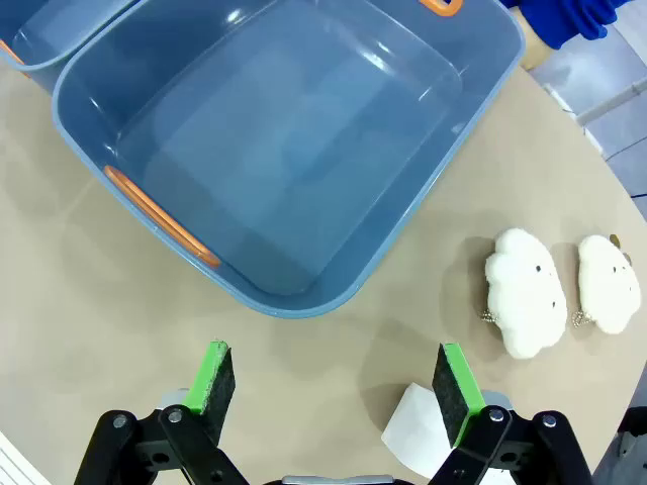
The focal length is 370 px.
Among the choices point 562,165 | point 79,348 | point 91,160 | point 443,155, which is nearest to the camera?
point 91,160

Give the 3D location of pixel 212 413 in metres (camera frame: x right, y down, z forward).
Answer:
(-0.034, 0.051, 0.102)

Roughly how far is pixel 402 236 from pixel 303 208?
77mm

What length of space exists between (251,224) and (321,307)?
11.0cm

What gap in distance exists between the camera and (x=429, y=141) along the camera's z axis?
0.881 feet

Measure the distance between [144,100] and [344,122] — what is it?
0.502 ft

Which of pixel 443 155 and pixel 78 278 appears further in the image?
pixel 78 278

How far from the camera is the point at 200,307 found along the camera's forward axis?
24.2 cm

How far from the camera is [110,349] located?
0.228 metres

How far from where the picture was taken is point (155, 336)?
23.4 centimetres

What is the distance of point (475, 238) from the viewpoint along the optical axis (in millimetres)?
280

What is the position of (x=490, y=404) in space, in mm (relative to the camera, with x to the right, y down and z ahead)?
(50, 46, 95)

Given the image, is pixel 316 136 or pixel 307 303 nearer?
pixel 307 303

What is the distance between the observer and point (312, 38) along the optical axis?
10.60 inches

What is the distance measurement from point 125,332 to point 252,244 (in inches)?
4.46

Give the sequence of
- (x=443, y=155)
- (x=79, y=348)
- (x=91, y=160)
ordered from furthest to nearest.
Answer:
(x=79, y=348) > (x=443, y=155) > (x=91, y=160)

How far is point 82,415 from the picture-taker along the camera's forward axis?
8.52 inches

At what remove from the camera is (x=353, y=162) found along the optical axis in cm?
26.2

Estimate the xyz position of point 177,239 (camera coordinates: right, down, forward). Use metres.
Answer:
(-0.070, -0.005, 0.166)

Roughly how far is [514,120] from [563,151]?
0.225 feet

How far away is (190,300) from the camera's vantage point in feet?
0.792

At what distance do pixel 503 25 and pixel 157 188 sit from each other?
279 mm

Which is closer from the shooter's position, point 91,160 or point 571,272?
point 91,160
